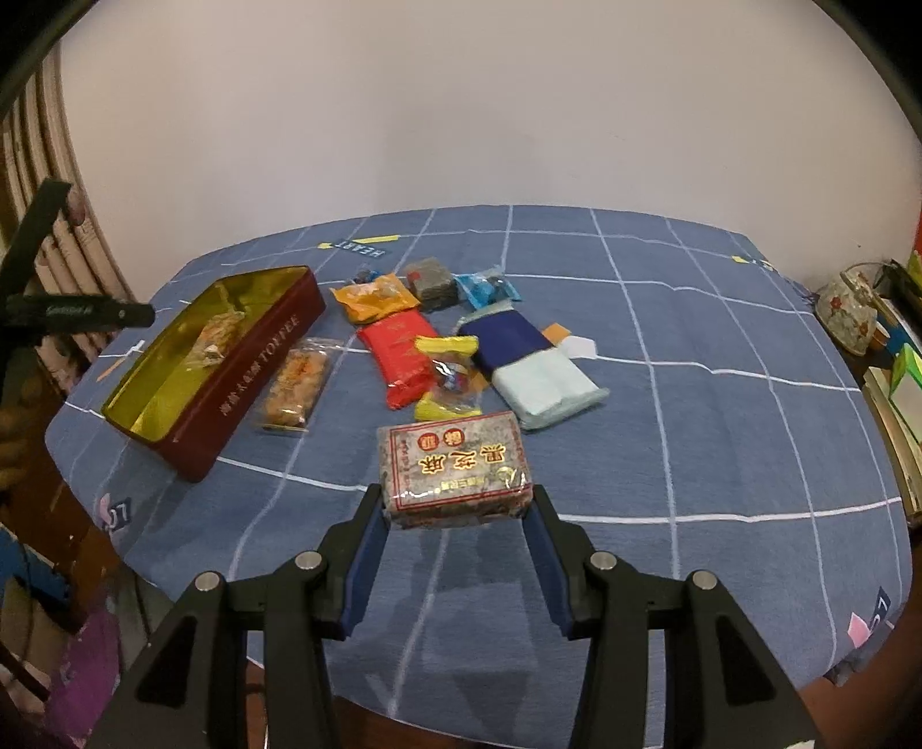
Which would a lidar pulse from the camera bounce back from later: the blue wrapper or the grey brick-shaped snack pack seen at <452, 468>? the blue wrapper
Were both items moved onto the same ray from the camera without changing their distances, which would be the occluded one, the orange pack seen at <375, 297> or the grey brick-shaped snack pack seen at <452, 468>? the orange pack
